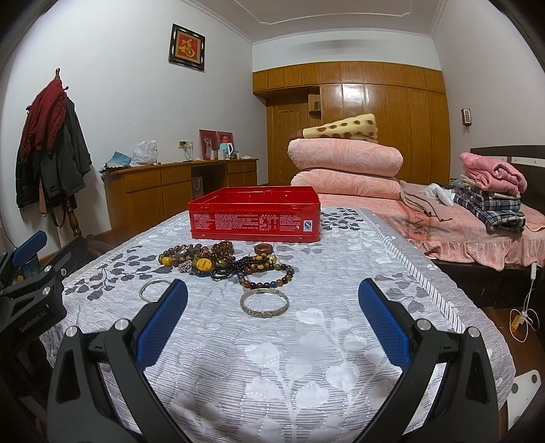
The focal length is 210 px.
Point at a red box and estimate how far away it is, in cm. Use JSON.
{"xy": [258, 213], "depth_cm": 35.4}
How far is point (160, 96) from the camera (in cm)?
181.2
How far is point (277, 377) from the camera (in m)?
0.11
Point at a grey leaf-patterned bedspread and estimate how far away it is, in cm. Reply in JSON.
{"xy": [311, 372], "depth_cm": 11.6}
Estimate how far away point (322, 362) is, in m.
0.12
